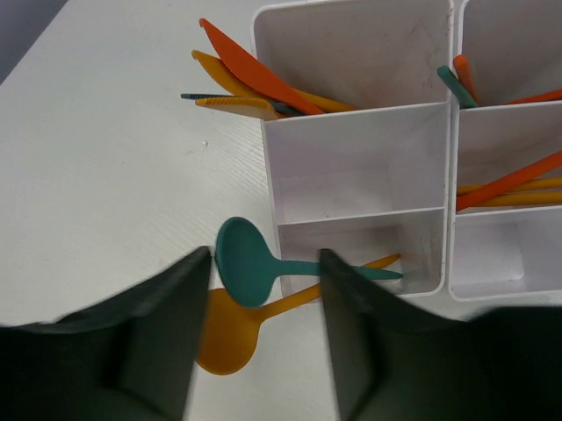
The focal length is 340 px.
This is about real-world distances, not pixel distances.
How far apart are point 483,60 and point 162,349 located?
0.745 feet

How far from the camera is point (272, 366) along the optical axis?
10.34 inches

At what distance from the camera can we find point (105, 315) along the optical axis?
7.6 centimetres

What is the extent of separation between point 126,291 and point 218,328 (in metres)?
0.071

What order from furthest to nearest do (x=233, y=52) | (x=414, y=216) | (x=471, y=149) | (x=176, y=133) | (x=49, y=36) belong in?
(x=49, y=36), (x=176, y=133), (x=471, y=149), (x=414, y=216), (x=233, y=52)

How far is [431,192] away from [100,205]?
255mm

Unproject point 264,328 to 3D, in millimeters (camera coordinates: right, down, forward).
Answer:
(-10, 88, 267)

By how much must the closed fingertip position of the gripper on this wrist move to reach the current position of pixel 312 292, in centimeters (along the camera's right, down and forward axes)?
(2.6, 2.8, 5.1)

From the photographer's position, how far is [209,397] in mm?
261

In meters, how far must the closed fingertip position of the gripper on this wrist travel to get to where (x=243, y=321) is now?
0.042

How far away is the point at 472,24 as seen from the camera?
0.168 metres

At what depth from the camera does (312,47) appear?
185 millimetres

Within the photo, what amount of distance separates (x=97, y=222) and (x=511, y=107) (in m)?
0.297

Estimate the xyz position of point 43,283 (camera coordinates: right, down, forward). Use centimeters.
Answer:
(-19.3, 5.6, 28.0)

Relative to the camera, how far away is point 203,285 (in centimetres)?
13.8

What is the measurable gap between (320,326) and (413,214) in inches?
4.83

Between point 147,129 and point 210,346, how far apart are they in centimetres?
21.2

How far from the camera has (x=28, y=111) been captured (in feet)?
0.996

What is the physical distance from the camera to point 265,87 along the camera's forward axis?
160 mm

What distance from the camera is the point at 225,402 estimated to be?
0.260m

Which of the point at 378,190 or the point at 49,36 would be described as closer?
the point at 378,190

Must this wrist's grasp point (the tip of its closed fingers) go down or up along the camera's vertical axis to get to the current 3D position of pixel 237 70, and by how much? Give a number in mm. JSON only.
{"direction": "up", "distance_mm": 79}

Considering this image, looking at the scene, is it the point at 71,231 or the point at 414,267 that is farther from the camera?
the point at 71,231

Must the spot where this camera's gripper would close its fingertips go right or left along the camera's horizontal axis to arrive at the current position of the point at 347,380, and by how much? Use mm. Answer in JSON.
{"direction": "right", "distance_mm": 25}

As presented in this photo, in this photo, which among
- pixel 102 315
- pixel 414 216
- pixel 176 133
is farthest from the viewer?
pixel 176 133

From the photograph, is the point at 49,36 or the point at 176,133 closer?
the point at 176,133

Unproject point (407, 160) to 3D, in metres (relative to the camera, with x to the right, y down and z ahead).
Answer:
(0.086, -0.036, 0.227)
